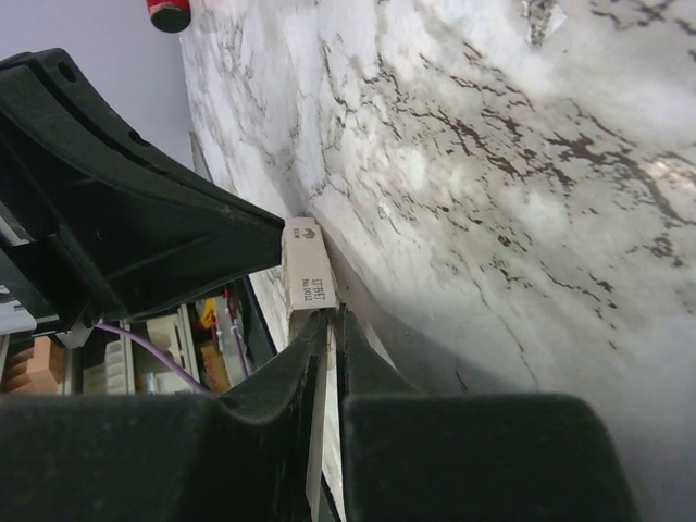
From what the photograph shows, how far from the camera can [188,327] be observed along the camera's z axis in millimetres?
2606

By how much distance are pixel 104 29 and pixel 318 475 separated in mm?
660

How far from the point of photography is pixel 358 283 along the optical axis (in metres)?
0.158

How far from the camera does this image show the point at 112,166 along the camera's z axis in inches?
6.06

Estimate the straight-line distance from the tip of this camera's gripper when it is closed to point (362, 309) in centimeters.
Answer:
1.4

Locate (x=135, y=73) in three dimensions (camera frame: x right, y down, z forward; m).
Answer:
(-0.307, -0.271, 0.603)

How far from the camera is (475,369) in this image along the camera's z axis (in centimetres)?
10.0

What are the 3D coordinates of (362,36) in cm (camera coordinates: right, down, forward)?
(0.3, -6.3, 11.8)

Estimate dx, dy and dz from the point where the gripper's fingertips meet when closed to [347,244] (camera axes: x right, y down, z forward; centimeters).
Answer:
(0.5, -2.7, 1.0)

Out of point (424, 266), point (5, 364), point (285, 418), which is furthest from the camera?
point (5, 364)

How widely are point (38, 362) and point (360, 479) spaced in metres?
2.683

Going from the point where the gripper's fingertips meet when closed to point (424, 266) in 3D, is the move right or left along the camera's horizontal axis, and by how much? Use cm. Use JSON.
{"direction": "right", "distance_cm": 2.5}

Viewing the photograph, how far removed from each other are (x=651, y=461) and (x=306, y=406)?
2.24 inches

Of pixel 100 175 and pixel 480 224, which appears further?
pixel 100 175

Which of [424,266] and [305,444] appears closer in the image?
[305,444]

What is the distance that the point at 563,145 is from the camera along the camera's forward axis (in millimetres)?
67

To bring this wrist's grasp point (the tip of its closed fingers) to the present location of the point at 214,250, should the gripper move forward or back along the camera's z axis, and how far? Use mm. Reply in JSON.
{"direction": "forward", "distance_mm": 36}

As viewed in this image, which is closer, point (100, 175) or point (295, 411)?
point (295, 411)

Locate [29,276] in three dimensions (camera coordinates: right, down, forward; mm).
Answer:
(-116, 5, 153)

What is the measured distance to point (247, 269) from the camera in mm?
193

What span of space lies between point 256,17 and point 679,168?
0.215 meters

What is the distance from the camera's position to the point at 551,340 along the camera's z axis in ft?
0.253

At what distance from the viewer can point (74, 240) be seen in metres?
0.158

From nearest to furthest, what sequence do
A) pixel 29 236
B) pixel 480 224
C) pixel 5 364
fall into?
pixel 480 224, pixel 29 236, pixel 5 364

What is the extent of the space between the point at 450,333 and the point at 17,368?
8.978ft

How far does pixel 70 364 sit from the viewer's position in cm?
235.1

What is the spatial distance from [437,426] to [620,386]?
49 millimetres
